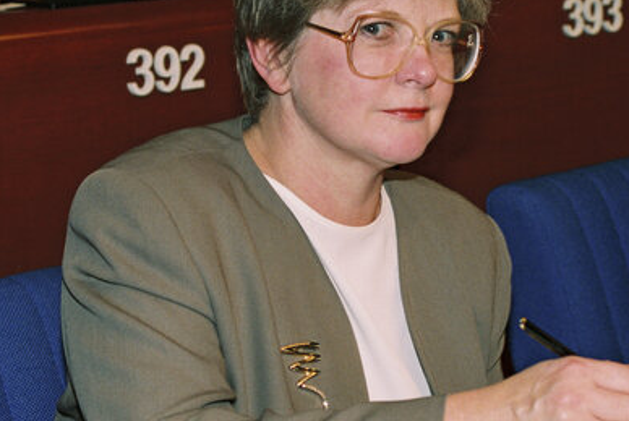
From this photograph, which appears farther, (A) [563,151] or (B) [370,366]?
(A) [563,151]

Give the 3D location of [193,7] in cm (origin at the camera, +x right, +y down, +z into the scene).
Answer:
(-20, -35, 264)

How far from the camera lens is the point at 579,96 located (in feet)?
10.5

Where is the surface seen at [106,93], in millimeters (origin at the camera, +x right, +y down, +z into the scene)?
(-338, -191, 2530)

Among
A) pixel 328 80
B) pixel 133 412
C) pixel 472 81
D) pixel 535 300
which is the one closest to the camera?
pixel 133 412

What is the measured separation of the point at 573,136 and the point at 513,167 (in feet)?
0.59

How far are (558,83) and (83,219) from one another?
1.69m

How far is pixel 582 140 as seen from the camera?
3.23m

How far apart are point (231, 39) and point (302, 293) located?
1.00 metres

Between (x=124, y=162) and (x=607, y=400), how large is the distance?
617 mm

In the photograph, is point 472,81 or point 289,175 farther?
point 472,81

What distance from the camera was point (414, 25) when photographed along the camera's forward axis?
178 cm

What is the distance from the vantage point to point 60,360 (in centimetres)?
192

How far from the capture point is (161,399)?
59.4 inches

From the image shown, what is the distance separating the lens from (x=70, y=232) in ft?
5.57

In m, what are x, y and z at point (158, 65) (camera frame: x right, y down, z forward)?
(-0.26, -0.24, 2.59)

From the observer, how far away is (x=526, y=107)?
123 inches

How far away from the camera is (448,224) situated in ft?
6.55

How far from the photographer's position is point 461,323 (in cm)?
193

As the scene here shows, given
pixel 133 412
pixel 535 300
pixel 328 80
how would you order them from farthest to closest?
pixel 535 300
pixel 328 80
pixel 133 412

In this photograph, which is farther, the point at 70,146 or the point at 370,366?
the point at 70,146

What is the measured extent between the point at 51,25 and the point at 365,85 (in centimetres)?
85

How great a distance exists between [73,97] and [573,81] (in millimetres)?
1159
